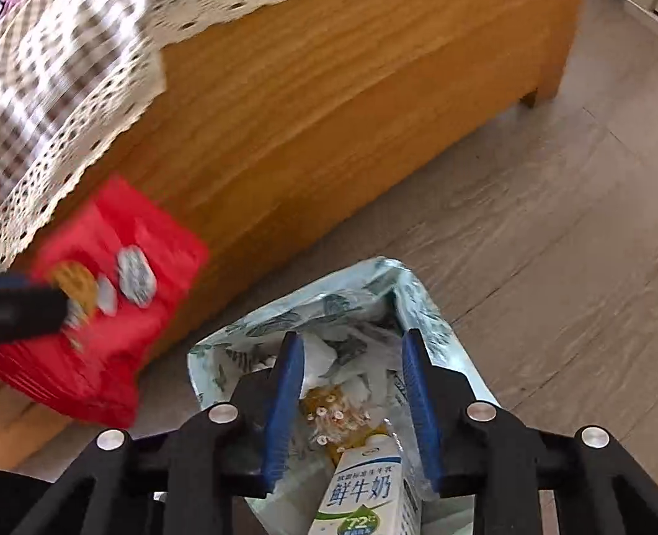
Operator: Camera-to-milk carton at pixel (358, 515) range?
Robot: 259 mm or so.
Operator: How far apart, point to point, are the milk carton at pixel (358, 515) and pixel (457, 20)?
Robot: About 442 mm.
Operator: What is the direct line distance between pixel (76, 35) and the trash bag at pixel (358, 303)?
Robot: ~292 mm
Operator: I'd like to know which is nearer the camera: the trash bag at pixel (358, 303) or pixel (113, 298).
Robot: Pixel (113, 298), it seems.
Operator: Where along the depth axis is pixel (457, 20), counting from the camera?
Robot: The depth is 290 mm.
Operator: Identify the one closer to the camera: pixel (360, 470) or pixel (250, 119).
Robot: Pixel (250, 119) is closer to the camera.
Operator: How far does pixel (392, 84) lie from the point of view of this shot?
Robot: About 326 mm from the camera.
Operator: Can you tell how far pixel (319, 134) is from the camera?
Robot: About 333 mm.
